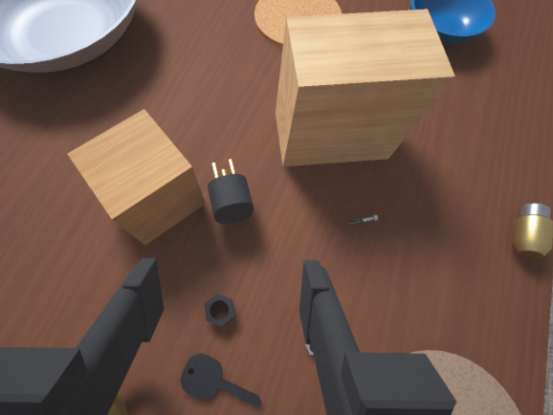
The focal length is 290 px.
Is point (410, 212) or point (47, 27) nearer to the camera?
point (410, 212)

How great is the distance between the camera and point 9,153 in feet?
0.769

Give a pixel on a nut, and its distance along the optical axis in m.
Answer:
(210,306), 0.192 m

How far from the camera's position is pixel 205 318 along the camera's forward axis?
19.6 centimetres

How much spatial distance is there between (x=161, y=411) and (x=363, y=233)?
18.9 cm

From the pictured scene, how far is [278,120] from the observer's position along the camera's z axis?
0.255 metres

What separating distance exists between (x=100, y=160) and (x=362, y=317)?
20.5 cm

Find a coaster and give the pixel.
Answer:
(290,6)

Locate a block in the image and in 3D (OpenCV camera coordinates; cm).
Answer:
[139,177], at (-8.5, -1.8, 17.4)

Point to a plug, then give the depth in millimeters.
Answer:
[533,231], 223 millimeters

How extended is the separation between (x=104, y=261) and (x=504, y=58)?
1.364ft

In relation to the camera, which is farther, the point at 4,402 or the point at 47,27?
the point at 47,27

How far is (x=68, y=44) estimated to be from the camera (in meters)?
0.281

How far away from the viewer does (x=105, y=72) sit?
27.6 cm

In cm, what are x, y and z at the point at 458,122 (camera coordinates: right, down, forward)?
(16.3, -7.4, 28.3)

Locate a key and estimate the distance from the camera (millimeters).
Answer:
[210, 381], 178 millimeters

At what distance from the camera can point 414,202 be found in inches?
9.72

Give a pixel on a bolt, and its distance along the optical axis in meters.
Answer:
[372,218], 0.233 meters

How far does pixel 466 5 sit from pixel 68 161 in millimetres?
413

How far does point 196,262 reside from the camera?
8.33 inches

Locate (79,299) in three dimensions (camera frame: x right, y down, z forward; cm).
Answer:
(-14.2, 6.7, 19.4)

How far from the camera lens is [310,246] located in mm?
225
